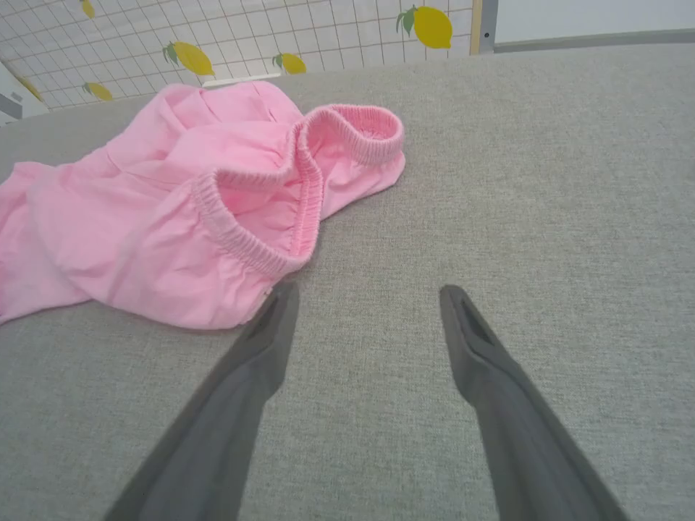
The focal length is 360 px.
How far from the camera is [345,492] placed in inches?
6.03

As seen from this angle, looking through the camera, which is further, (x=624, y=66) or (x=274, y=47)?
(x=274, y=47)

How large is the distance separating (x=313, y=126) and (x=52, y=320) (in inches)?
8.29

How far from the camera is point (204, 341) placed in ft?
0.66

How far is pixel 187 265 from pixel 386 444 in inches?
5.13

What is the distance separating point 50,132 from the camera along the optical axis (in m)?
0.42

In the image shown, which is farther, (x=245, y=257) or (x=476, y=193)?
(x=476, y=193)

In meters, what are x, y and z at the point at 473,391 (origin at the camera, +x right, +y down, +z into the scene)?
(0.029, 0.030, 0.082)

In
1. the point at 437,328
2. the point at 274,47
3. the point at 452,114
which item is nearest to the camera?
the point at 437,328

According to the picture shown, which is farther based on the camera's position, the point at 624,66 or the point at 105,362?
the point at 624,66

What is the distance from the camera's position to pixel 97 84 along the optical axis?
950 millimetres

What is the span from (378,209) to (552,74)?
207 mm

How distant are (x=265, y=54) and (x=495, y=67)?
2.198 feet

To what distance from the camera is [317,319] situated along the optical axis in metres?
0.20

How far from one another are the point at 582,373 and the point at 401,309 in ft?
0.29

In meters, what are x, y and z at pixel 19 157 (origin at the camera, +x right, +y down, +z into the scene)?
(-0.365, -0.115, 0.388)

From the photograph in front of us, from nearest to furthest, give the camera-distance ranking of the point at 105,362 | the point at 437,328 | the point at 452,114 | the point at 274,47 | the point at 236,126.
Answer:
the point at 437,328, the point at 105,362, the point at 236,126, the point at 452,114, the point at 274,47

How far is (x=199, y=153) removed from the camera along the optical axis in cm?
22.1

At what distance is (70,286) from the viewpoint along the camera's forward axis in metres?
0.23

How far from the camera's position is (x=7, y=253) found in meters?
0.25

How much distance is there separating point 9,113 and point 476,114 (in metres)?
1.43

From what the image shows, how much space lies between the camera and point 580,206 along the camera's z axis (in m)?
0.20

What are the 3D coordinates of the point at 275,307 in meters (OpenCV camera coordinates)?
(-0.019, 0.013, 0.096)
